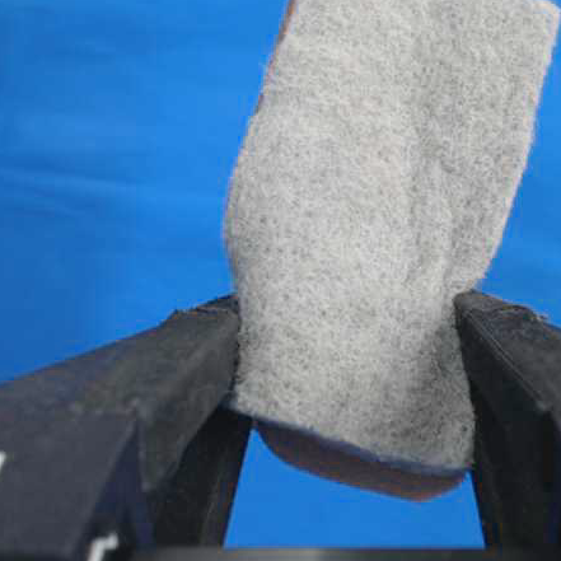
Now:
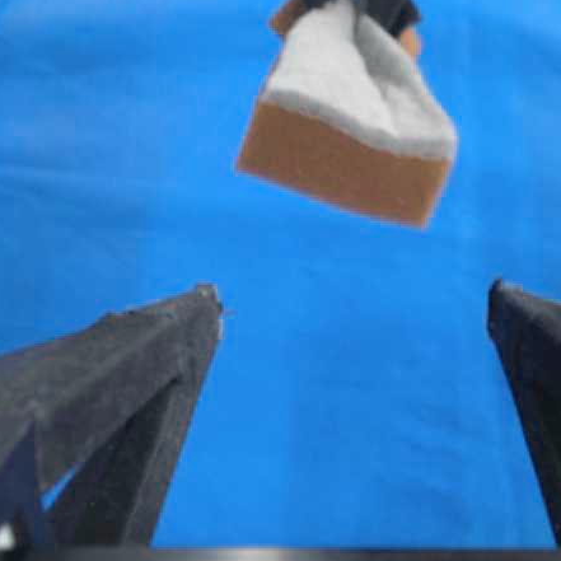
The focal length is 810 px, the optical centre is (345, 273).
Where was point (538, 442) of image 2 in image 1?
on the gripper
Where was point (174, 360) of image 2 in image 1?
on the gripper
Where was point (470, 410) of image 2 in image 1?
out of view
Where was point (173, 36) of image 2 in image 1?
[250, 3]
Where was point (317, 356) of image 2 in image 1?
hidden
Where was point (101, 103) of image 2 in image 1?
[163, 93]
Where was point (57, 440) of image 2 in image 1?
on the gripper
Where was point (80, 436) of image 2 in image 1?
on the gripper
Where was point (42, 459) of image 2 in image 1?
on the gripper
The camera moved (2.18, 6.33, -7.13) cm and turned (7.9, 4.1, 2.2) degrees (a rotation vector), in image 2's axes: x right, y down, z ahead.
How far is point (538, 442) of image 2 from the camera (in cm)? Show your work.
Match in image 1: it moves with the camera, so can't triangulate
Depth by eye ≈ 13.8 cm
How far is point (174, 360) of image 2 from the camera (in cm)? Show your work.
Match in image 1: it moves with the camera, so can't triangulate
Depth by eye ≈ 13.8 cm
